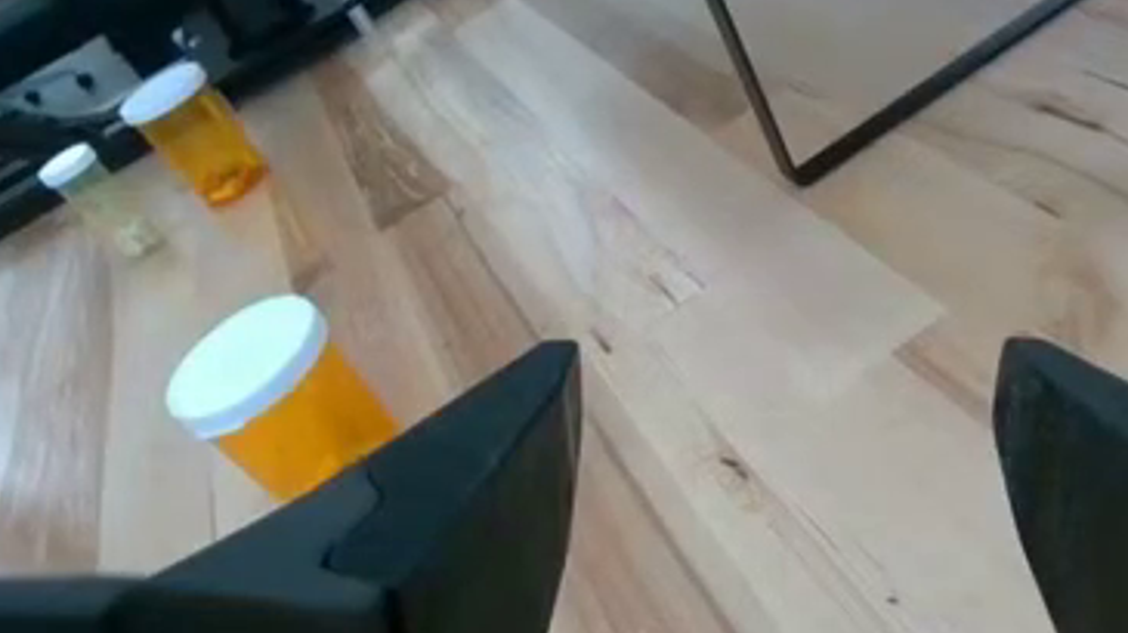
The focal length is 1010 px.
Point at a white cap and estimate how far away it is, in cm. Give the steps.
Location: (251, 359)
Opposite edges: (186, 426), (309, 303)
Size in the image = sqrt((309 - 186)^2 + (426 - 303)^2) = 174 px
Physical size: about 4.3 cm
Depth = focal length * physical size / size in the image = 1010 * 4.3 / 174 = 25.0 cm
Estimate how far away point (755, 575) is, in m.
0.236
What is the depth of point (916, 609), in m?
0.214
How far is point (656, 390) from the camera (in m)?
0.298
